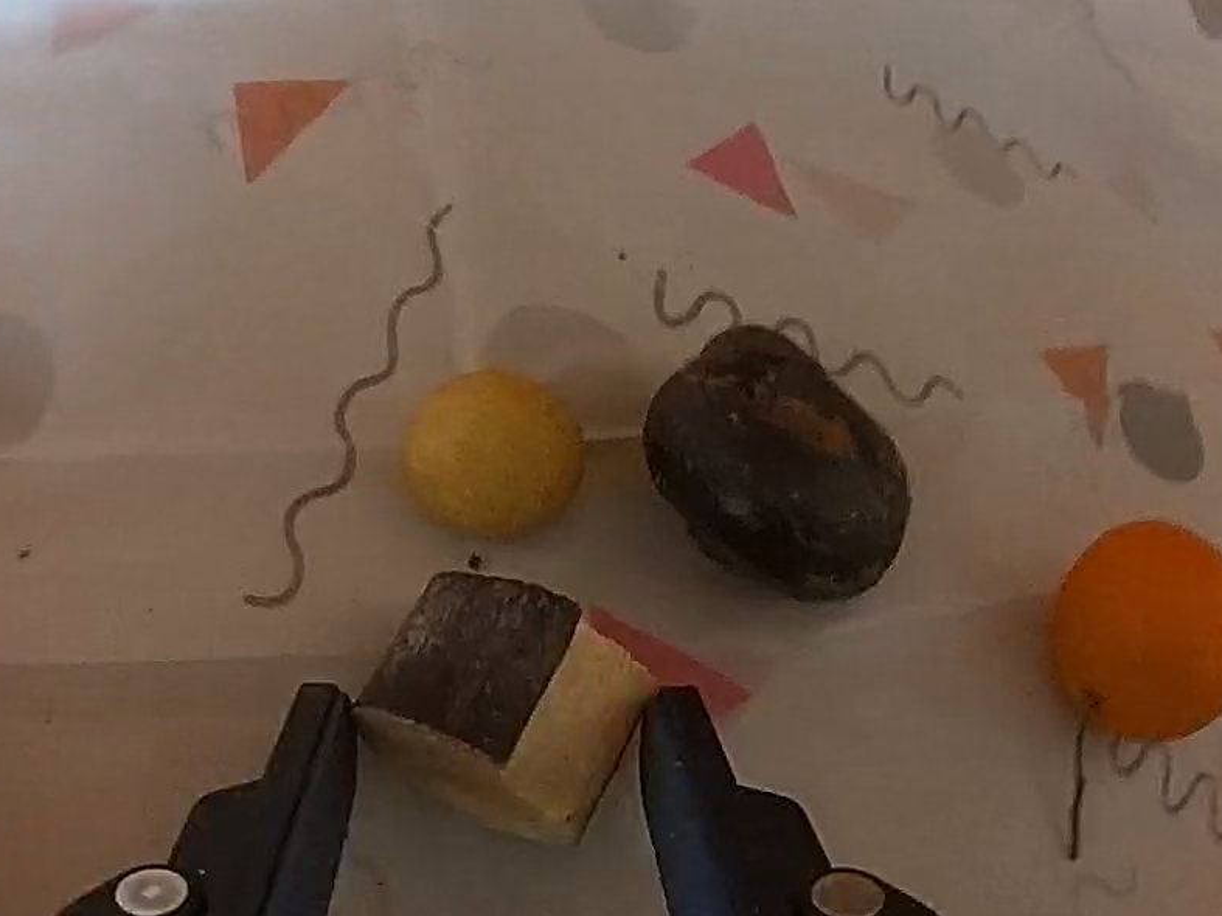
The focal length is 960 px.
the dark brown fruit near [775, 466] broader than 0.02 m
Yes.

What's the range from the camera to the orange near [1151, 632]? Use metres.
Roughly 0.130 m.

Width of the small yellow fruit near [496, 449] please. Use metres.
Roughly 0.027 m.

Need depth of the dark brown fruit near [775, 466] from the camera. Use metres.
Roughly 0.134 m.

